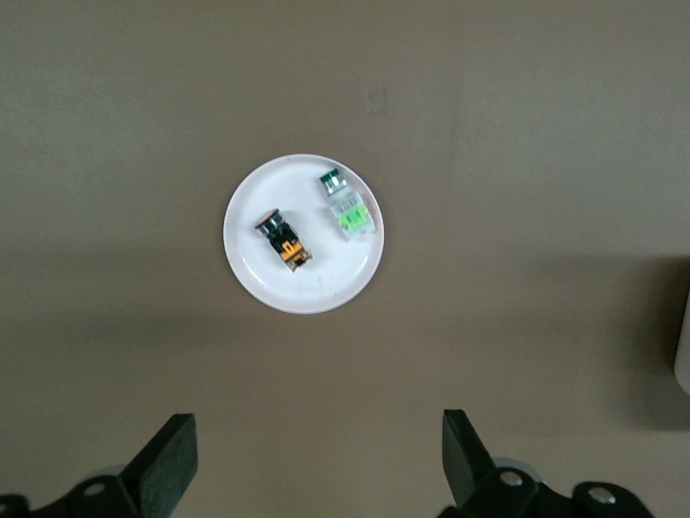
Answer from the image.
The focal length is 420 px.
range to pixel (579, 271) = 54.0 centimeters
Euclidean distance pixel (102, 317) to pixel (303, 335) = 24.2 centimeters
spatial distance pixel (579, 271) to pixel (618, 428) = 24.6 centimeters
